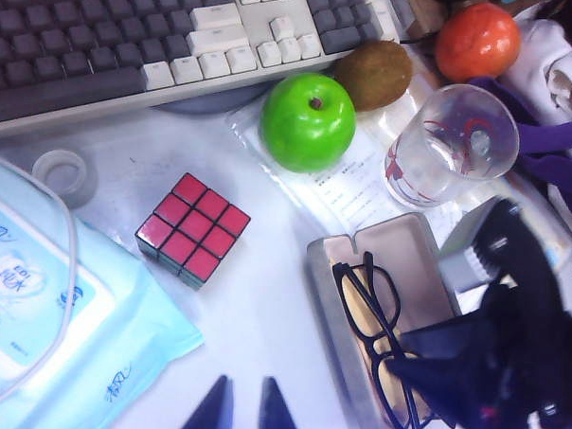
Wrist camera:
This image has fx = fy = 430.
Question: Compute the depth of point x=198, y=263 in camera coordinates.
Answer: 29.2 cm

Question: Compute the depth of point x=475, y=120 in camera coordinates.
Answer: 36.2 cm

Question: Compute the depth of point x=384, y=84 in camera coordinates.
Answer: 37.5 cm

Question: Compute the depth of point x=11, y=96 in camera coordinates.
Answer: 30.6 cm

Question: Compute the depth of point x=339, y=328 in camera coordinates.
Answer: 33.8 cm

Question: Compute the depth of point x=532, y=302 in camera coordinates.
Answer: 22.9 cm

